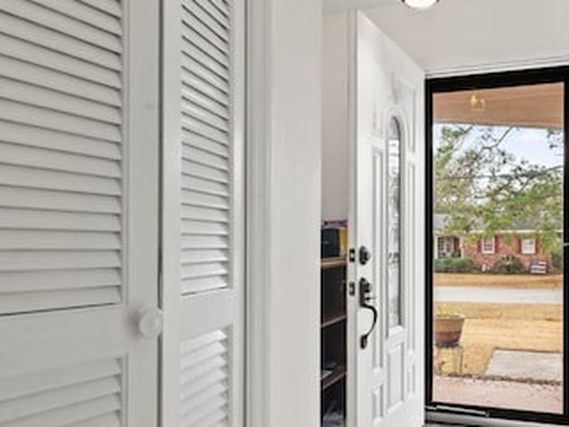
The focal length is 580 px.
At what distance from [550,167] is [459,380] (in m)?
1.41

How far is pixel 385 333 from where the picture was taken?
285cm

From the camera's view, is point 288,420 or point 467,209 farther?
point 467,209

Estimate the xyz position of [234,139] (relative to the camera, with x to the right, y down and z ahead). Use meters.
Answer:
(-0.10, -0.16, 1.31)

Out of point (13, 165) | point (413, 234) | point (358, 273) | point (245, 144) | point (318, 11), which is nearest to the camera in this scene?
point (13, 165)

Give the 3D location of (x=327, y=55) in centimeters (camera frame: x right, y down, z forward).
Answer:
(27, -96, 359)

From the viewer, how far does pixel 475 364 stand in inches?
136

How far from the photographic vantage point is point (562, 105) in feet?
10.7

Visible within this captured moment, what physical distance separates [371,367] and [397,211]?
34.3 inches

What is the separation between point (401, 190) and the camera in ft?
10.3

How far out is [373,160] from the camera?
275cm

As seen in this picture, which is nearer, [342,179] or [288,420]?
[288,420]

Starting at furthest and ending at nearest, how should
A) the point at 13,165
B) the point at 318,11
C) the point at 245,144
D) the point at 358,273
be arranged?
1. the point at 358,273
2. the point at 318,11
3. the point at 245,144
4. the point at 13,165

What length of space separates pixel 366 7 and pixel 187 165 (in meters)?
2.88

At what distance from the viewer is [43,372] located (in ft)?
2.67

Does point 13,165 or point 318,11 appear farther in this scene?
point 318,11

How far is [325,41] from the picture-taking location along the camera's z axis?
3.60m

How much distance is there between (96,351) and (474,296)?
2.96 meters

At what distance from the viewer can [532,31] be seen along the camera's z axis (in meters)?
3.22

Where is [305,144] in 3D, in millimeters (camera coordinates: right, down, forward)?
(64, -187, 1608)

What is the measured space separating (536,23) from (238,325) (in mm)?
2778

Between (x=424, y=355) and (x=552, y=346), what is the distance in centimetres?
76

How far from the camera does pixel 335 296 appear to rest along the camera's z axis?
330cm
